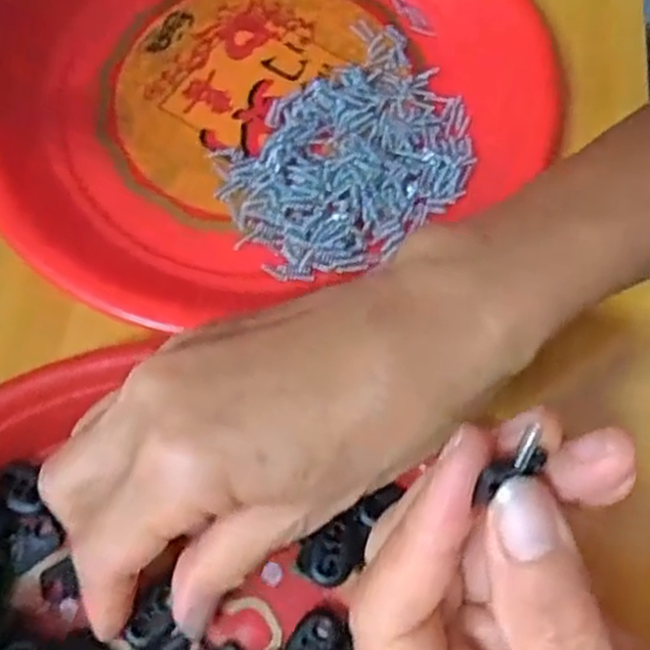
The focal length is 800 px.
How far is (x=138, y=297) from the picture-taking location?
11.10 inches

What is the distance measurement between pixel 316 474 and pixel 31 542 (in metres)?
0.117

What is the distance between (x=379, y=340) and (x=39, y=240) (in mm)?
145

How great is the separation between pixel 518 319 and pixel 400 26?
7.45 inches

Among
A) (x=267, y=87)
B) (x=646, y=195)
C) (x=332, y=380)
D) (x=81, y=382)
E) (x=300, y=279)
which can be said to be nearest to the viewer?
(x=332, y=380)

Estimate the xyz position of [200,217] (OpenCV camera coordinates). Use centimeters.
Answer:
(-4.9, -4.2, 31.3)

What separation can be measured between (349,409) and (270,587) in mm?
89

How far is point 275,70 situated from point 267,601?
0.212m

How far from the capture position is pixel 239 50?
1.120 feet

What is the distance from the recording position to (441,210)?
310mm

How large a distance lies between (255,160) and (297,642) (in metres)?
0.175

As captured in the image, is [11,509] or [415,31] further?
[415,31]

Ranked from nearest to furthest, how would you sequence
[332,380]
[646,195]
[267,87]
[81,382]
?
[332,380] < [646,195] < [81,382] < [267,87]

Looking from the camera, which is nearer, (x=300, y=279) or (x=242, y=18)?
(x=300, y=279)

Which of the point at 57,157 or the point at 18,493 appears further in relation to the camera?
the point at 57,157

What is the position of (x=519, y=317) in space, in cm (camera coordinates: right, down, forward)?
(5.2, -0.2, 21.2)

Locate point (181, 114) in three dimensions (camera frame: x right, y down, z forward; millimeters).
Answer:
(-59, -87, 329)

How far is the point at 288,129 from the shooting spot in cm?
31.8

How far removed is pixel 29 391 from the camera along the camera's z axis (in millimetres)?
264

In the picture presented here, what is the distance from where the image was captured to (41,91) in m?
0.323

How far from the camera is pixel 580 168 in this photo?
246mm

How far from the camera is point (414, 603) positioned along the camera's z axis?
0.170 m

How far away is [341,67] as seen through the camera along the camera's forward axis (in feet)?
1.107
